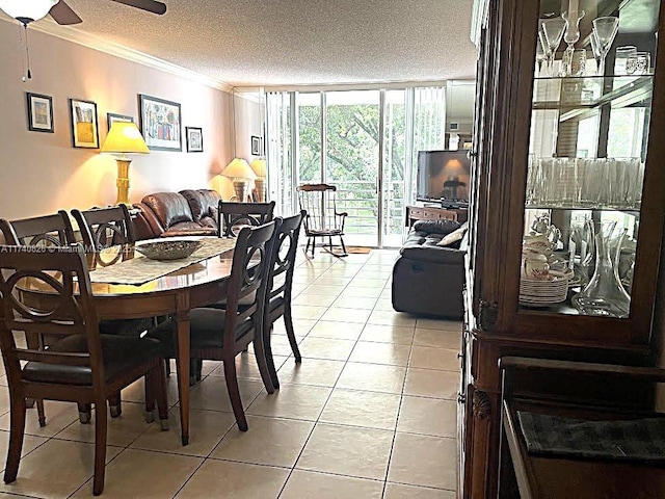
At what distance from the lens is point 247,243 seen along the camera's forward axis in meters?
2.41

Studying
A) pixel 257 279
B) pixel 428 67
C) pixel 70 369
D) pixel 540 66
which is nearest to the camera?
pixel 540 66

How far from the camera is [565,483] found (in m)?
1.00

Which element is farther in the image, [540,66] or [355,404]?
[355,404]

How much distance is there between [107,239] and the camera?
4.60m

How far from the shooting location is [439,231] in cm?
557

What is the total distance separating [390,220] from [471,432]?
6546 mm

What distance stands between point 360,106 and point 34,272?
6.62 m

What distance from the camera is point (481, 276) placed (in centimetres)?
153

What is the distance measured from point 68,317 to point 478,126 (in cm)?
180

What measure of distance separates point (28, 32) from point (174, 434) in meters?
3.62

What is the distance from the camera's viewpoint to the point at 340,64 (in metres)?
6.42

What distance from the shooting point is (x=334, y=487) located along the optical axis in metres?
2.15

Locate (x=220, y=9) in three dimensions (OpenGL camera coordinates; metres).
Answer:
(-0.85, 1.81, -4.12)

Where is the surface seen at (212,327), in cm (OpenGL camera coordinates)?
(-58, -38, -264)

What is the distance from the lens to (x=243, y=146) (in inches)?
332

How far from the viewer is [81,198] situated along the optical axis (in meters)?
5.05

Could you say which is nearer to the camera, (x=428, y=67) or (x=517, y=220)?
(x=517, y=220)

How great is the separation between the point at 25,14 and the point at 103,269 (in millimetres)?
1179

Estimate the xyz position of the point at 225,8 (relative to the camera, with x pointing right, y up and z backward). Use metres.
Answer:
(-0.80, 1.81, -4.10)

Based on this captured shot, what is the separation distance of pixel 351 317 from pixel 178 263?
6.40 ft

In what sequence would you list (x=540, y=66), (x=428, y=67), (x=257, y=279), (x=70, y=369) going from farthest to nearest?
(x=428, y=67), (x=257, y=279), (x=70, y=369), (x=540, y=66)

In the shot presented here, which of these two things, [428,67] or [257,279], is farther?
[428,67]
